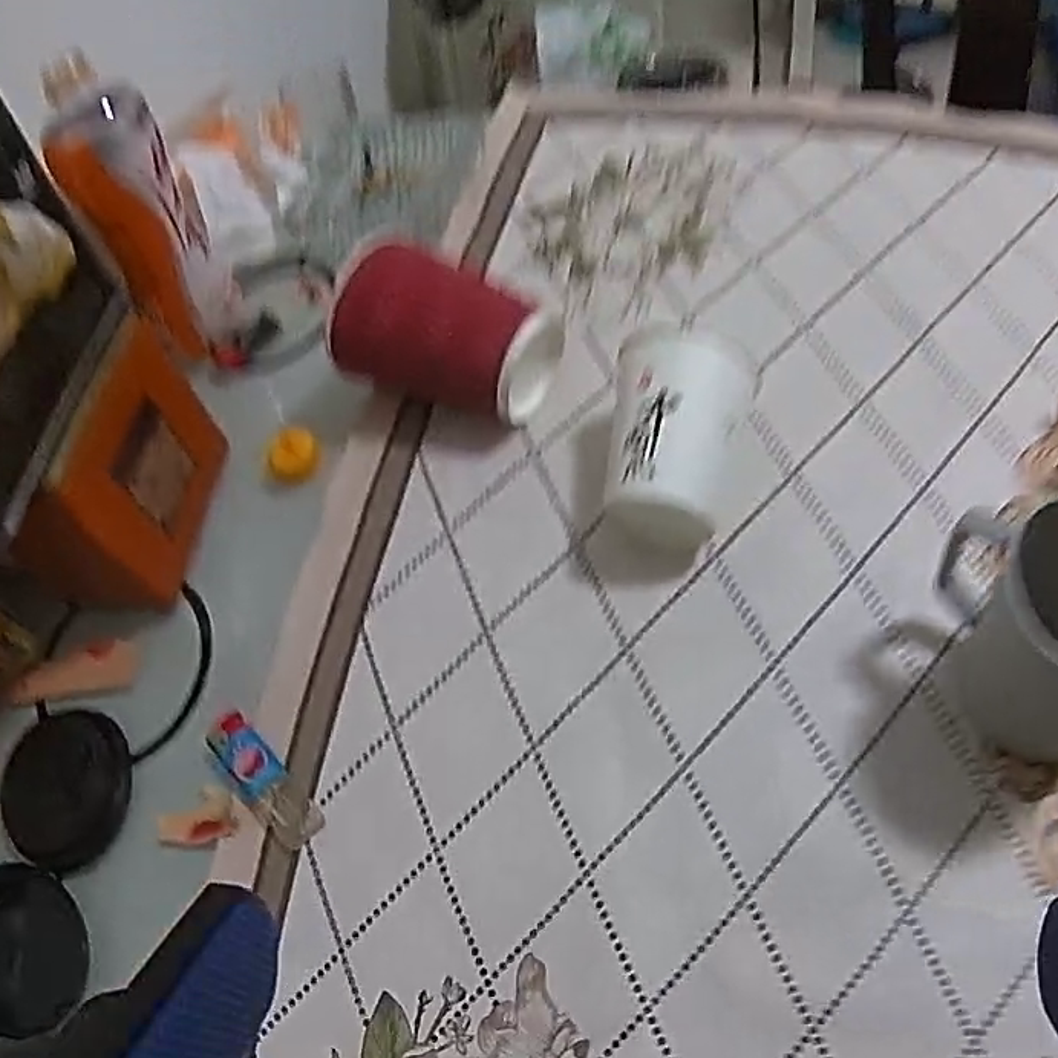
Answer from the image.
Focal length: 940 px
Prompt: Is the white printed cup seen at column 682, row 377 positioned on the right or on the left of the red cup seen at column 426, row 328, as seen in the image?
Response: right

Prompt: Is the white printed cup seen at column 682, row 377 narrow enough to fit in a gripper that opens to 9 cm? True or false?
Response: true

